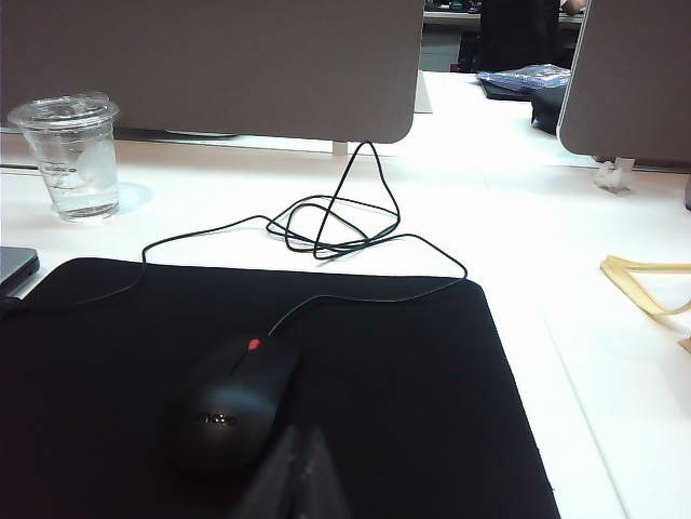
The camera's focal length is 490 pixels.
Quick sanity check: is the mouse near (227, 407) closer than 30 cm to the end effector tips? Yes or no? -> Yes
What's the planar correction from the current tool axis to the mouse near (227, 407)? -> 5.8 cm to the left, then 11.8 cm down
